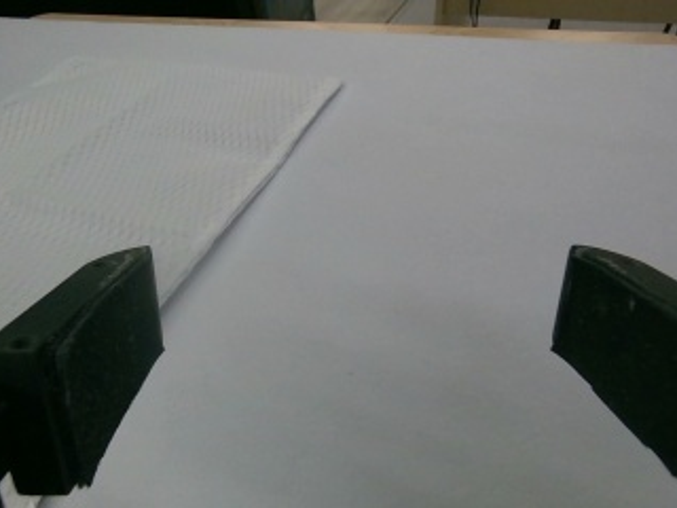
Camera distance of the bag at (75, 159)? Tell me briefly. Depth: 31.3 centimeters.
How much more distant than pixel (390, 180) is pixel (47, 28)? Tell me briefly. Roughly 32.8 centimeters.
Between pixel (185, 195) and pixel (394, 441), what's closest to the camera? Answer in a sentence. Pixel (394, 441) is the nearer one.
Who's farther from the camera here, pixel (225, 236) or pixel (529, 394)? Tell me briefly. Pixel (225, 236).
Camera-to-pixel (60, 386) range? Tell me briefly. Approximately 6.3 centimeters.
